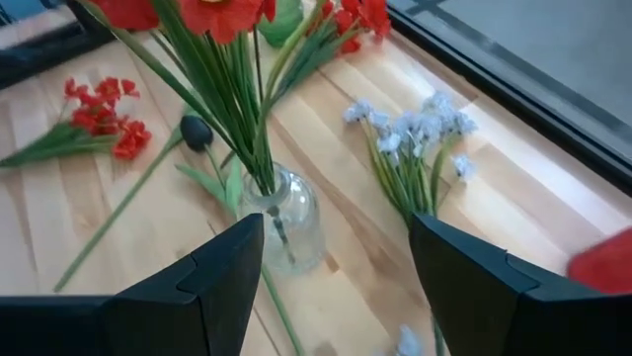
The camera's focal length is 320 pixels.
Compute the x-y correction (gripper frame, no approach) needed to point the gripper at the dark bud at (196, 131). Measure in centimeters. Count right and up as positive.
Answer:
-15.1, -2.8
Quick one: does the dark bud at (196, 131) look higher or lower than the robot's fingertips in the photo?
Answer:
higher
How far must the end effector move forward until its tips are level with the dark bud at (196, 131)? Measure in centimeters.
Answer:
27.6
